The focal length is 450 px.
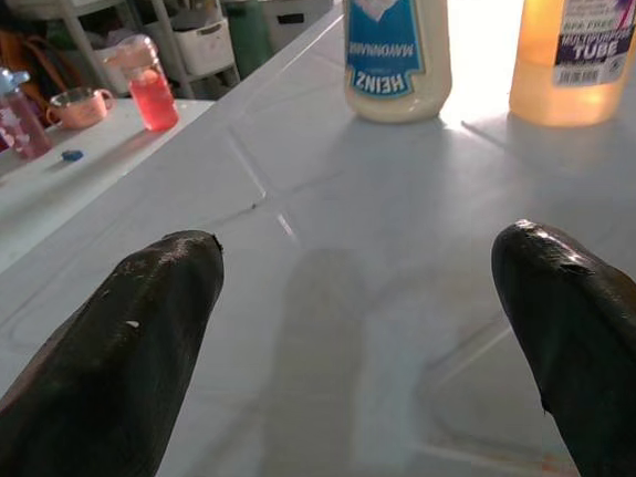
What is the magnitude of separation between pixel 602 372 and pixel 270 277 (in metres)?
0.115

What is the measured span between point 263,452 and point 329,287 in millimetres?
58

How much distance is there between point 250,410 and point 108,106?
3.794 feet

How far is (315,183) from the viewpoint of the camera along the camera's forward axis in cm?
21.0

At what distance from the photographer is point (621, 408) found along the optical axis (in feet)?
0.201

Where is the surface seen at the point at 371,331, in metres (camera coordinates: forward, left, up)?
(0.137, -0.016, -0.028)

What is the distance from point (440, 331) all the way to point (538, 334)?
5.4cm

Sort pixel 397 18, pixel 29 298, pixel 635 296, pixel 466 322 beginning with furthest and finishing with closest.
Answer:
pixel 397 18, pixel 29 298, pixel 466 322, pixel 635 296

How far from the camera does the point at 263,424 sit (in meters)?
0.119

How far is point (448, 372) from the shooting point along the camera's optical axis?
0.401 ft

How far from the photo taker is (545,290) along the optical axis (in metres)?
0.077

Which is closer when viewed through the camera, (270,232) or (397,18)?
(270,232)

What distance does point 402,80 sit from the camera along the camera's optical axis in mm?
232

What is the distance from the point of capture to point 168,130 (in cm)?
96.7

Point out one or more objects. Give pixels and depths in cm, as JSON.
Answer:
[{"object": "mayonnaise bottle", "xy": [398, 43], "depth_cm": 22.3}]

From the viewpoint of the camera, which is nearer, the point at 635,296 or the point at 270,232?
the point at 635,296

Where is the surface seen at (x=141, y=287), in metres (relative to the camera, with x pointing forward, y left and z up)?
(0.071, 0.028, -0.008)

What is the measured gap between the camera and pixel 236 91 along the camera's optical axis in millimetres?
328
